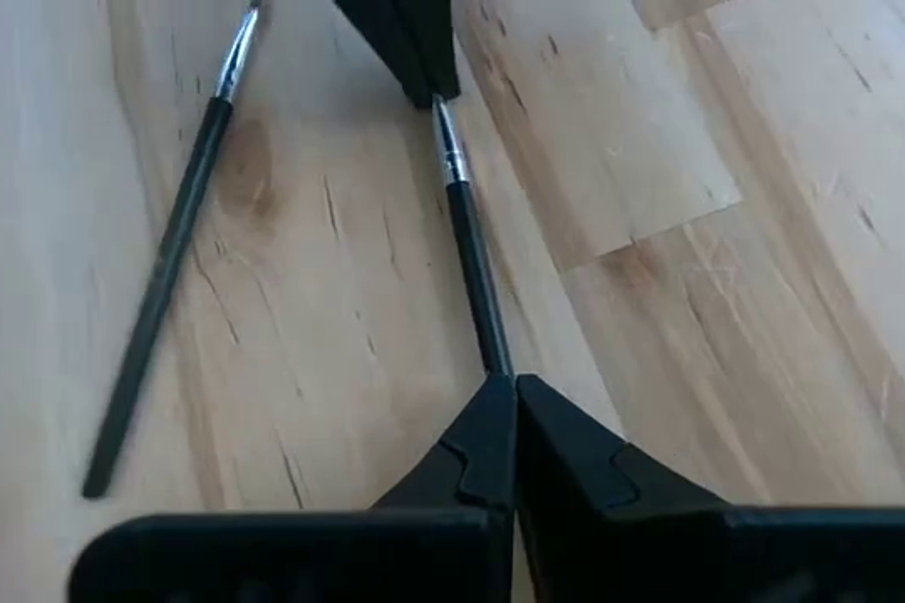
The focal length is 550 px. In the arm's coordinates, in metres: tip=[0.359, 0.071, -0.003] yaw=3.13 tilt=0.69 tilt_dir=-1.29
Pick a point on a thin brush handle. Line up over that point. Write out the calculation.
Thin brush handle: pixel (218, 109)
Where the gripper would land: (525, 399)
Error right in the picture ≈ -0.081 m
Error up in the picture ≈ 0.080 m
Picture right, in the arm's axes = (cos(yaw), sin(yaw)) = (cos(3.13), sin(3.13)) = (-1.000, 0.012)
Picture up, in the arm's axes = (-sin(yaw), cos(yaw)) = (-0.012, -1.000)
Move = error right · picture right + error up · picture up = -0.081 · (-1.000, 0.012) + 0.080 · (-0.012, -1.000) = (0.080, -0.081) m
Target = tip + move = (0.359, 0.071) + (0.080, -0.081) = (0.439, -0.010) m
Length of the move = √(0.080² + (-0.081)²) = 0.114 m
Lined up to begin with (within 0.02 m)? 0.114 ≥ 0.02, so no
